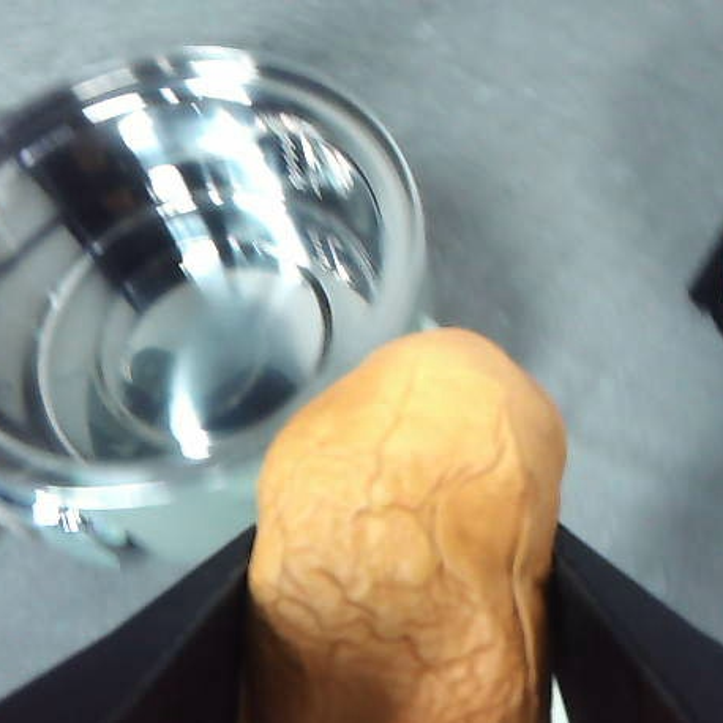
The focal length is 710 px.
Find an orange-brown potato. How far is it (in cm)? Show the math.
Pixel: (411, 482)
Edges: (257, 537), (551, 555)
Span in the image = sqrt((551 - 257)**2 + (555 - 537)**2) = 295 px
Actual span ~ 4.4 cm
Depth = focal length * actual span / span in the image = 710 * 4.4 / 295 = 10.6 cm
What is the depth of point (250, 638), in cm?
10.5
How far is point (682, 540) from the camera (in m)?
0.38
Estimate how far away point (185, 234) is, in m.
0.42
